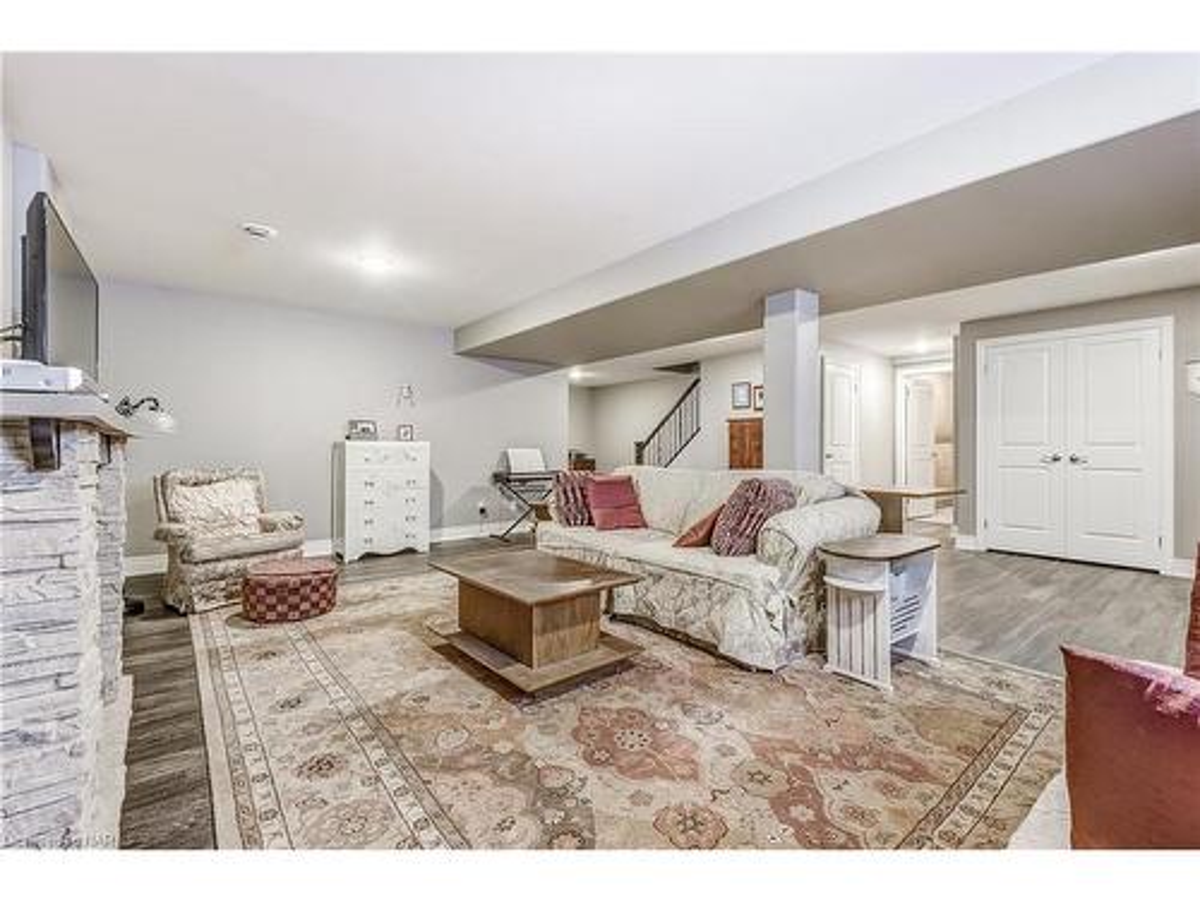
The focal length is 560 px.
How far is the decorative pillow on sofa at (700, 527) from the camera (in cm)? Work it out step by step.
Edge pixels: (673, 544), (724, 504)
Real span ≈ 37.8 cm
Apparent span = √((724 − 673)² + (544 − 504)²) = 65 px
Depth = focal length × real span / apparent span = 560 × 37.8 / 65 = 325.7 cm
